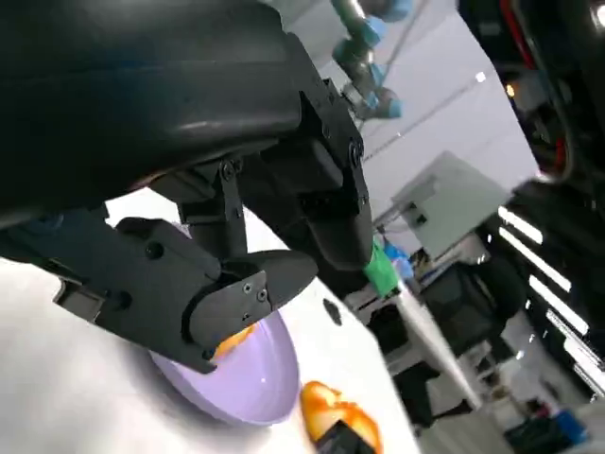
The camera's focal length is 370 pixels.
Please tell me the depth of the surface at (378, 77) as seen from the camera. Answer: 124.4 cm.
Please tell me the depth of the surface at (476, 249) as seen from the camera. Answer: 519.7 cm.
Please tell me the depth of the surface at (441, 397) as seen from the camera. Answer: 272.6 cm.
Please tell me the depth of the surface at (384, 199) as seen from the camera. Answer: 242.4 cm.
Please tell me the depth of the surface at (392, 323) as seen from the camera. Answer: 167.3 cm.
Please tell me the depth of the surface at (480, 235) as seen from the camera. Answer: 513.5 cm.
